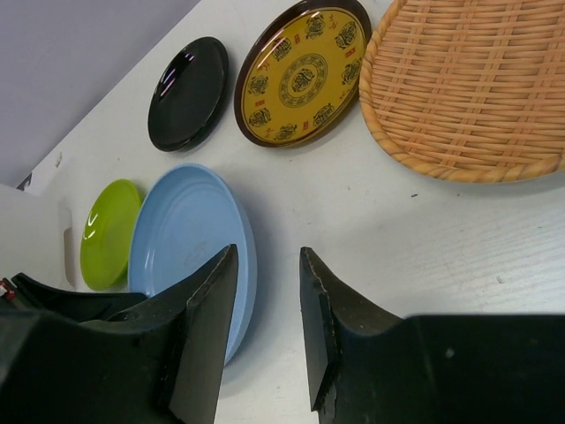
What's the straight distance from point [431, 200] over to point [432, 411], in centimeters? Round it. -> roughly 22cm
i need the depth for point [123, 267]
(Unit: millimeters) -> roughly 427mm
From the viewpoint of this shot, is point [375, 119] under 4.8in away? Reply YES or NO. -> NO
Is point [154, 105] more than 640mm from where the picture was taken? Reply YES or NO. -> NO
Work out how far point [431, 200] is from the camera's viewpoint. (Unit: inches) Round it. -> roughly 9in
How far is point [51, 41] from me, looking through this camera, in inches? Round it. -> roughly 21in
